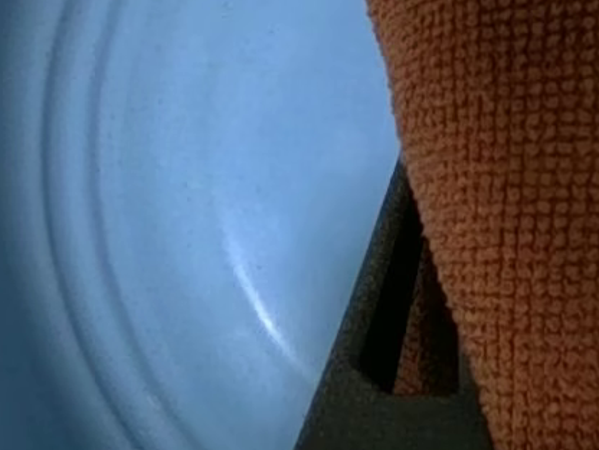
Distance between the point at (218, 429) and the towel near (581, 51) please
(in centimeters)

Just about 11.3 cm.

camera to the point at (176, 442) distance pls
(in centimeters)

Its depth is about 15.9 cm.

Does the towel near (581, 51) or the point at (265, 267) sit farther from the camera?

The more distant is the point at (265, 267).

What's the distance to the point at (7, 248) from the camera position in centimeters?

The depth is 15.0 cm.

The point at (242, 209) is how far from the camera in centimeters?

The point at (242, 209) sits about 16.6 cm away.

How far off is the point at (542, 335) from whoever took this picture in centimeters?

6.8 cm.

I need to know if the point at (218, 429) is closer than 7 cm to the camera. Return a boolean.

false

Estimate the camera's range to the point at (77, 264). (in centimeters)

It's roughly 15.8 cm from the lens.

